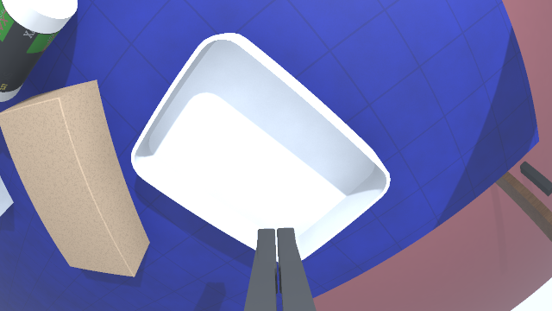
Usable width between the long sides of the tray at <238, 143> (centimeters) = 11.4
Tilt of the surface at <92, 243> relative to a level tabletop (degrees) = 0
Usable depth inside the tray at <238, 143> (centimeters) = 2.7
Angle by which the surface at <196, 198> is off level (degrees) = 90
